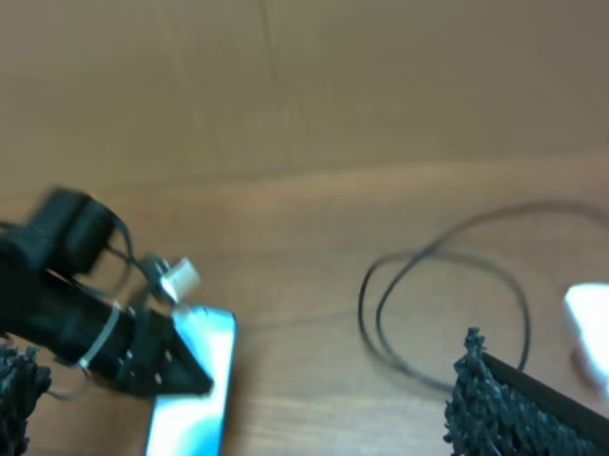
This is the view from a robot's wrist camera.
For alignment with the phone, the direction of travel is left.
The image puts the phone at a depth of 0.40 metres.
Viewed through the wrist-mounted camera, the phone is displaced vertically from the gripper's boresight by 0.28 metres down.
